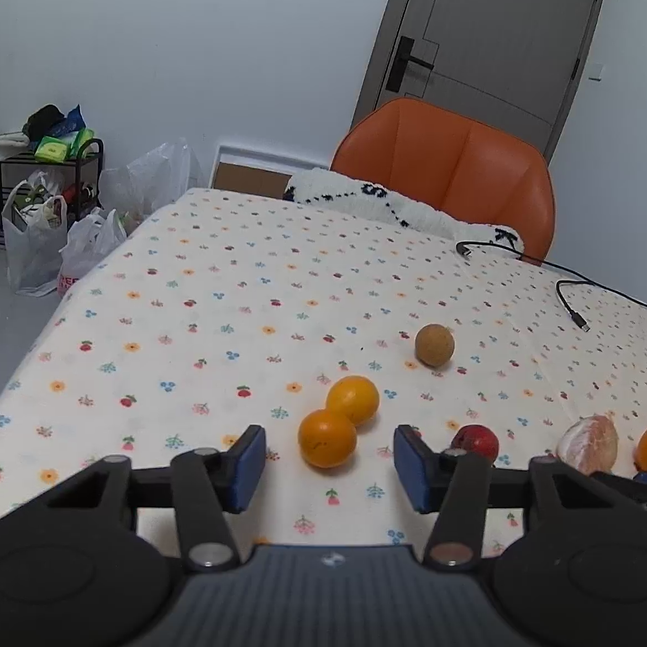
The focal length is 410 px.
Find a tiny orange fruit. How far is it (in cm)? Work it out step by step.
Pixel: (325, 435)
Edge pixels: (298, 438), (356, 438)
Size in the image = 356 − 298 = 58 px
True size ≈ 2.5 cm
Distance from the camera = focal length × true size / size in the image = 410 × 2.5 / 58 = 17.7 cm
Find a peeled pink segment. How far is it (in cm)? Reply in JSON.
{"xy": [589, 445], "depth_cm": 19.8}
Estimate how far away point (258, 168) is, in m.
1.450
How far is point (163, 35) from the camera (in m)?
1.168
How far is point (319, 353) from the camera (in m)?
0.238
